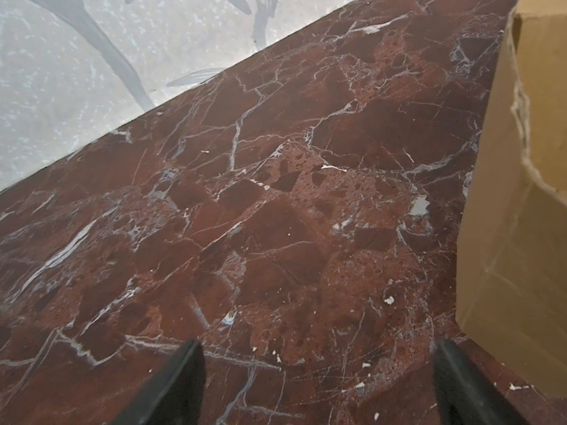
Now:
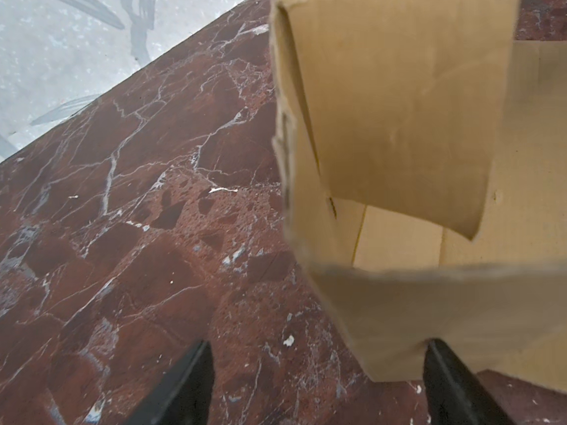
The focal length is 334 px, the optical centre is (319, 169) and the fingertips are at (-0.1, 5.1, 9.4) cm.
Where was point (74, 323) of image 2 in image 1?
[210, 250]
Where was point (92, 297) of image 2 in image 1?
[223, 233]
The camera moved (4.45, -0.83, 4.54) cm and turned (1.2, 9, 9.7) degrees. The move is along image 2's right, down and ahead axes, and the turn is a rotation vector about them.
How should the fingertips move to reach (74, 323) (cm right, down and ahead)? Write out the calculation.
Match in image 1: (210, 250)
Lens distortion: small
Without the rotation = (210, 250) rotated by (-1.2, -9, -9.7) degrees = (165, 286)
Parallax in x = 165 - 74 = 91 px
Pixels from centre = 165 - 319 = -154 px
Depth = (focal length · move right - pixels from centre · move ahead) / parallax = (334 · 4.45 - (-154) · 4.54) / 91 = (1486.3 - (-699.16)) / 91 = 2185.46 / 91 = 24.0 cm
Right of the camera ≈ -17.6 cm
Down from the camera ≈ 10.5 cm
Offset = (right, down, depth) - fingertips = (-17.6, 10.5, 24.0) - (-0.1, 5.1, 9.4) = (-17.5, 5.4, 14.6) cm
If I closed now, would that point be between the fingertips? no
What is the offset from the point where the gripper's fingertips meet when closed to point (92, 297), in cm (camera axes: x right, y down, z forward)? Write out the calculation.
Match in image 1: (223, 233)
Lens distortion: small
Without the rotation = (223, 233) rotated by (-1.2, -9, -9.7) degrees = (177, 265)
Parallax in x = 177 - 92 = 85 px
Pixels from centre = 177 - 319 = -142 px
Depth = (focal length · move right - pixels from centre · move ahead) / parallax = (334 · 4.45 - (-142) · 4.54) / 85 = (1486.3 - (-644.68)) / 85 = 2130.98 / 85 = 25.1 cm
Right of the camera ≈ -17.1 cm
Down from the camera ≈ 9.0 cm
Offset = (right, down, depth) - fingertips = (-17.1, 9.0, 25.1) - (-0.1, 5.1, 9.4) = (-17.0, 3.9, 15.7) cm
If I closed now, would that point be between the fingertips? no
